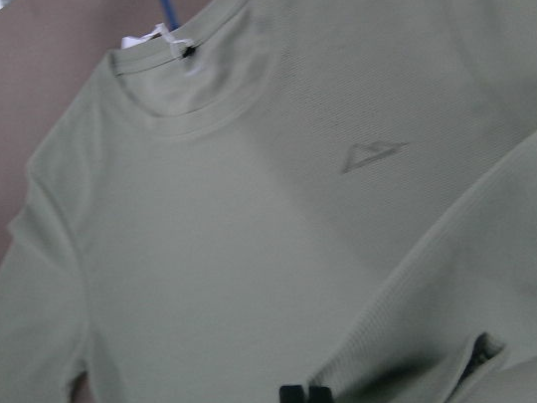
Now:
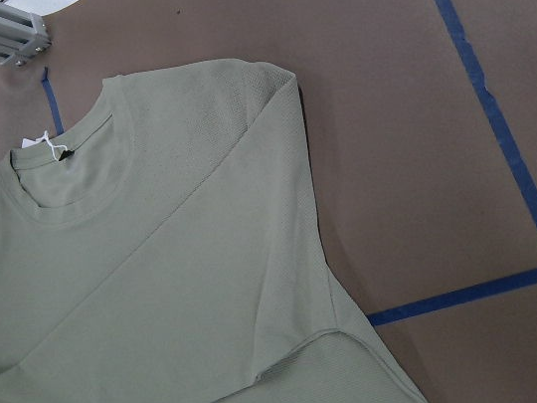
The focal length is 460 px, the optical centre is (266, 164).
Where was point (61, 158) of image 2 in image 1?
[183, 55]
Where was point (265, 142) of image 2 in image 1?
[478, 18]
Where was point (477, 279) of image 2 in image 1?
out of view
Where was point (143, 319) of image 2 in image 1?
[299, 239]
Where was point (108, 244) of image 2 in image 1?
[249, 155]
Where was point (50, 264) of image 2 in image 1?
[171, 181]
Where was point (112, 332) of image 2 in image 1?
[258, 254]
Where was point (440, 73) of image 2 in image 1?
out of view
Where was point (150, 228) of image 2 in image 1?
[306, 134]
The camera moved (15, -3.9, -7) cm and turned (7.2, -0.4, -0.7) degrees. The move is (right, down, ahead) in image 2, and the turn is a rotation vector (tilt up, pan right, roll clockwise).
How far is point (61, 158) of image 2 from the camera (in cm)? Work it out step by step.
Same point in image 1: (183, 55)
Lens distortion: small
With the camera's turn undone = (183, 55) rotated by (-7.2, 0.4, 0.7) degrees = (189, 114)
Parallax in x = 189 − 61 = 128 px
Pixels from centre = 189 − 266 = -77 px
Depth = (focal length × move right − pixels from centre × move ahead) / parallax = (460 × 15 − (-77) × (-7)) / 128 = (6900 − 539) / 128 = 6361 / 128 = 49.7 cm
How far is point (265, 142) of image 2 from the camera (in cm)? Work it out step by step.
Same point in image 1: (478, 18)
Lens distortion: small
With the camera's turn undone = (478, 18) rotated by (-7.2, 0.4, 0.7) degrees = (477, 82)
Parallax in x = 477 − 265 = 212 px
Pixels from centre = 477 − 266 = 211 px
Depth = (focal length × move right − pixels from centre × move ahead) / parallax = (460 × 15 − 211 × (-7)) / 212 = (6900 − (-1477)) / 212 = 8377 / 212 = 39.5 cm
